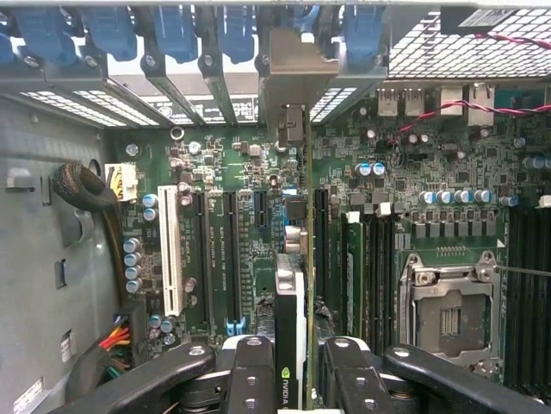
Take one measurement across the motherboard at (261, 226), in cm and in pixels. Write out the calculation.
Actual span ≈ 27.5 cm
Endpoints: (123, 217), (508, 243)
Span in pixels = √((508 - 123)² + (243 - 217)²) = 386 px
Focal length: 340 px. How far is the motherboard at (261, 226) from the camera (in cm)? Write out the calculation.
Distance from the camera = focal length · actual span / span in pixels = 340 · 27.5 / 386 = 24.2 cm
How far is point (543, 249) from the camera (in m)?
0.245
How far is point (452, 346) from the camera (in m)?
0.247
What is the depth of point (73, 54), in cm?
11.4
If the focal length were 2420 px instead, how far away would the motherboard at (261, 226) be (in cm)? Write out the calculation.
Distance from the camera = focal length · actual span / span in pixels = 2420 · 27.5 / 386 = 172.4 cm
